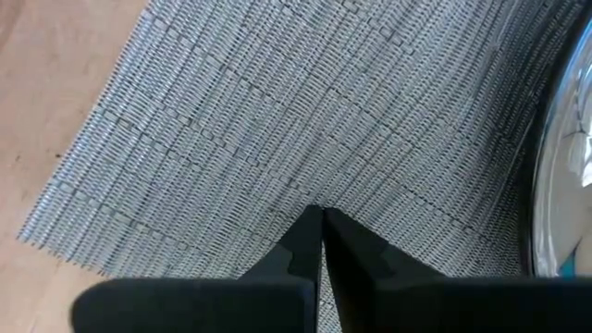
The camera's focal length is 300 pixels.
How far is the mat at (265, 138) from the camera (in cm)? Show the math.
Actual size ≈ 14.4 cm
Endpoints: (78, 138), (532, 138)
Size in the image = 532 − 78 = 454 px
Depth = focal length × actual size / size in the image = 300 × 14.4 / 454 = 9.5 cm
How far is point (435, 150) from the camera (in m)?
0.10
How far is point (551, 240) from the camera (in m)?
0.11
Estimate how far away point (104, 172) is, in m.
0.08
